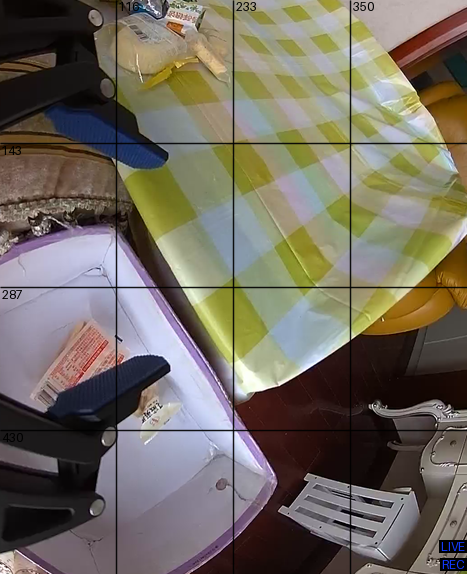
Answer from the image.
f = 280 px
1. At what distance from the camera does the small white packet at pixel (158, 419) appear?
The depth is 258 mm.
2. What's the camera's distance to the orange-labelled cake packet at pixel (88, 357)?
It's roughly 226 mm from the lens.
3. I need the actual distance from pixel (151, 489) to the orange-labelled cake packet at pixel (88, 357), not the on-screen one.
192 mm
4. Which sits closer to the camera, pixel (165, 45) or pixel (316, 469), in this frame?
Pixel (165, 45), it seems.
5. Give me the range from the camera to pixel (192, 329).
Its depth is about 227 mm.
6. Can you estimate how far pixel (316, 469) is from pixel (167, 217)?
Approximately 1271 mm.
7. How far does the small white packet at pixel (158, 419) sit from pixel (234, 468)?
roughly 115 mm
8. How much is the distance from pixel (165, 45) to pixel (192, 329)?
I'd say 271 mm.
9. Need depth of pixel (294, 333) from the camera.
About 244 mm from the camera.
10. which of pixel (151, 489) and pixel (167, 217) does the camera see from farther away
That would be pixel (151, 489).
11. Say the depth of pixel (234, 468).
It's about 283 mm away.
